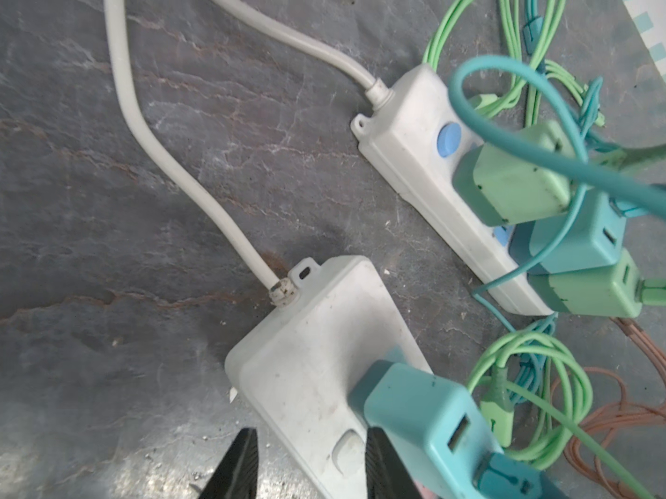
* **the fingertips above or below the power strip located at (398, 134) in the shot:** below
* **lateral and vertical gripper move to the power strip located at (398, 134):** right: 4.8 centimeters, then up: 7.3 centimeters
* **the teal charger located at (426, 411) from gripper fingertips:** 4.2 centimeters
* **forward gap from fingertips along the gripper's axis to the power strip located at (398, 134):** 11.0 centimeters
